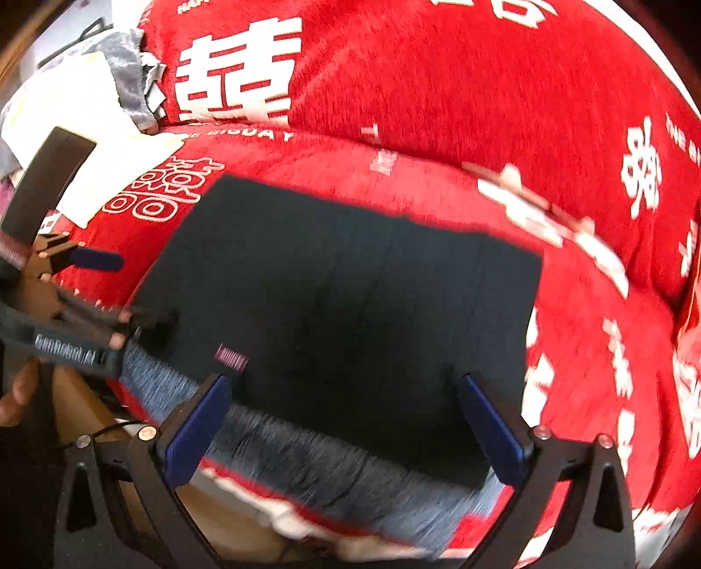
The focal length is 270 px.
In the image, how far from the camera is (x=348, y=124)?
419 mm

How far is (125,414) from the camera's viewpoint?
20.5 centimetres

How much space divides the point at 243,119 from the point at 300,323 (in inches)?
22.90

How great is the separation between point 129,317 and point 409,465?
0.532 ft

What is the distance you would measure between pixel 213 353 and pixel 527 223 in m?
0.424

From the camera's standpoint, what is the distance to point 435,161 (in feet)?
1.353

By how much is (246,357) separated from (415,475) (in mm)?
102

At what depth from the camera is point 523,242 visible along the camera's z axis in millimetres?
287

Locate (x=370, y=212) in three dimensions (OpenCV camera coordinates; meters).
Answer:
(0.018, -0.059, 0.178)

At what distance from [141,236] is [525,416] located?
45.0 cm

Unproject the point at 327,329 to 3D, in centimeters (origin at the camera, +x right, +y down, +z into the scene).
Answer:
(-0.9, 1.6, 13.9)

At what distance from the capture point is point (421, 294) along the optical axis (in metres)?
0.144

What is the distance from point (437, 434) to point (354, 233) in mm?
127

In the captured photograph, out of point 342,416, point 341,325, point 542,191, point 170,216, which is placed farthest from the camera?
point 542,191

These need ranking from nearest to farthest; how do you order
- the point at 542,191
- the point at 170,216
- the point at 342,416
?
the point at 342,416 → the point at 170,216 → the point at 542,191

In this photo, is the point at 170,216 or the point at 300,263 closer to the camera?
the point at 300,263

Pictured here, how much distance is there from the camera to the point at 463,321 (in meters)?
0.134

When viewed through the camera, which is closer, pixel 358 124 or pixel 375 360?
pixel 375 360

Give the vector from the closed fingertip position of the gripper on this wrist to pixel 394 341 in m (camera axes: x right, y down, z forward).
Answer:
(0.024, -0.015, 0.003)

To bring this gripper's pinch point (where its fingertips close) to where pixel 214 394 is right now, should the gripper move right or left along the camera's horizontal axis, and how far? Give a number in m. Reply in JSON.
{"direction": "left", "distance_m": 0.051}

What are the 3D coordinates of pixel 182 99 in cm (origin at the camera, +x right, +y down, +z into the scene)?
(-41.2, -50.9, 44.7)

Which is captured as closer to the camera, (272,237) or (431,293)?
(431,293)

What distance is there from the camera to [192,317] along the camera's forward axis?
0.148 meters

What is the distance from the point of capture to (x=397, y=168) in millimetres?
380

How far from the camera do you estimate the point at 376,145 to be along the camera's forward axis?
440 millimetres

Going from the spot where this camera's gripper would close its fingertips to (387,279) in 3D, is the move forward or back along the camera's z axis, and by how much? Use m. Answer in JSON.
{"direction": "forward", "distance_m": 0.022}

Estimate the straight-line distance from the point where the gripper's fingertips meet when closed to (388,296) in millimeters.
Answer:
47
